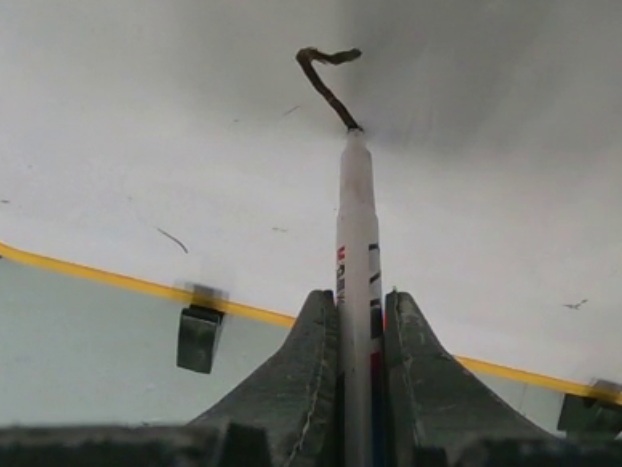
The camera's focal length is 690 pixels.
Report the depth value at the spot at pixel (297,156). 7 in
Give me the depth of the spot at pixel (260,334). 11 in
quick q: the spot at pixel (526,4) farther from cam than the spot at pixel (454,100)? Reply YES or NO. NO
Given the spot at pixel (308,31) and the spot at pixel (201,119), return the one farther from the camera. the spot at pixel (201,119)
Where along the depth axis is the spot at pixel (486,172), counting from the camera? 7 in
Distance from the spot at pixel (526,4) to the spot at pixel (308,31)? 2 in
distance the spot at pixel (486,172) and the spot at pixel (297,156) 2 in
